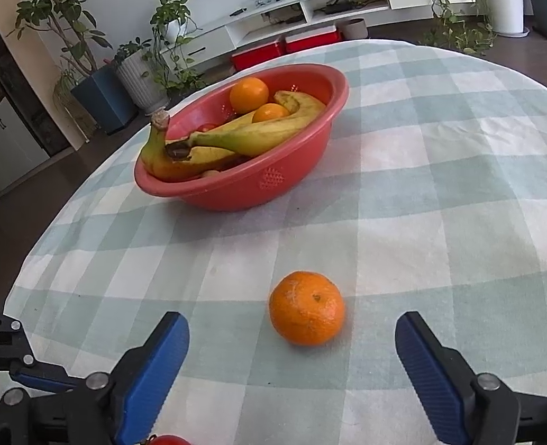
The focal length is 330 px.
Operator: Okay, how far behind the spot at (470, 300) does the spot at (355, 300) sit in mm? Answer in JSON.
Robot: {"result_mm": 28}
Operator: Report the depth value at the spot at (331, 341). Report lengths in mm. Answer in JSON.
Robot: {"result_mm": 157}
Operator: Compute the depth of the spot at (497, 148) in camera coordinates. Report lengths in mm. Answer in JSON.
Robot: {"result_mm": 198}
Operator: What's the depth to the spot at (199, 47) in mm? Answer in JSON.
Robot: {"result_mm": 1863}
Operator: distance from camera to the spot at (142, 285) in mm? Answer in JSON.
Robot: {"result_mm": 241}
